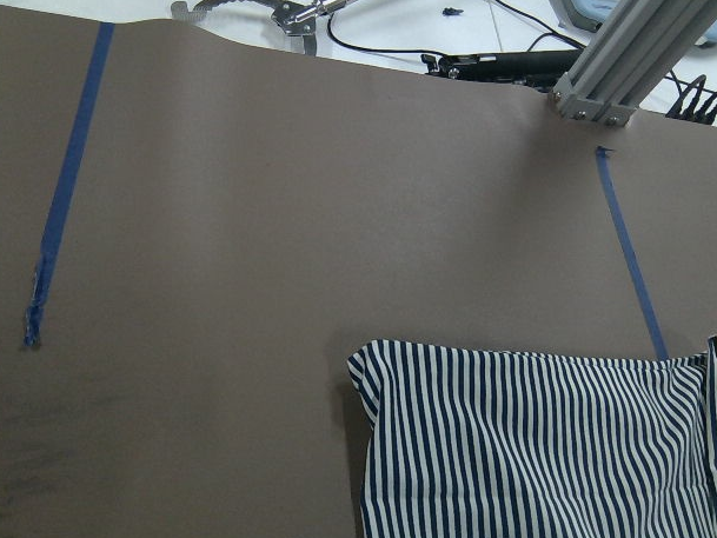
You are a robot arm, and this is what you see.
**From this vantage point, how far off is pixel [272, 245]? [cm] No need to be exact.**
approx. 35cm

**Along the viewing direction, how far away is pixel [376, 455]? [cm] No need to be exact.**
approx. 30cm

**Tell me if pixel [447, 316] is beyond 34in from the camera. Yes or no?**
no

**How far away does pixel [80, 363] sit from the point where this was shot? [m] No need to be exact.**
approx. 0.29m

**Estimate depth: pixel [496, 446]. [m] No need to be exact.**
approx. 0.31m

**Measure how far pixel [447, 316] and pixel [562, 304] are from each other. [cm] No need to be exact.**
approx. 9cm

